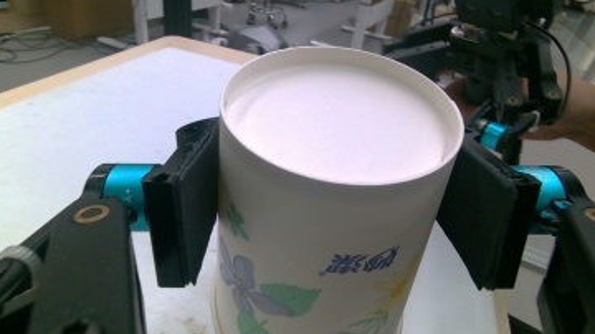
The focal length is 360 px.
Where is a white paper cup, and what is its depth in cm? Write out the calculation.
Position in the image: (342, 128)
Opposite edges: (221, 190), (439, 200)
Apparent span = √((439 - 221)² + (200 - 190)²) = 218 px
Actual span ≈ 5.1 cm
Depth = focal length · actual span / apparent span = 360 · 5.1 / 218 = 8.4 cm
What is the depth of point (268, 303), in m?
0.090
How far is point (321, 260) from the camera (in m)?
0.080
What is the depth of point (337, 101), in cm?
9.5
